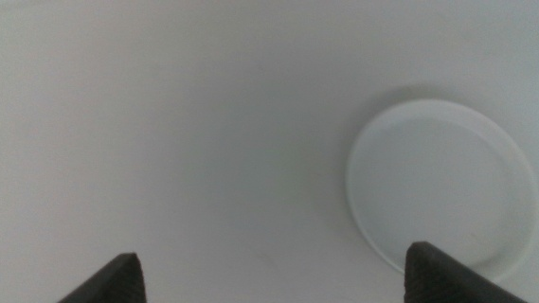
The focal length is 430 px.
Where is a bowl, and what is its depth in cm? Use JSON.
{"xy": [443, 185], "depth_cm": 45.7}
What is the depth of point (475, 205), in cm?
44.9
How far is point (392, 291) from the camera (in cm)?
40.9
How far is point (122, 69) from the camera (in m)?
0.47
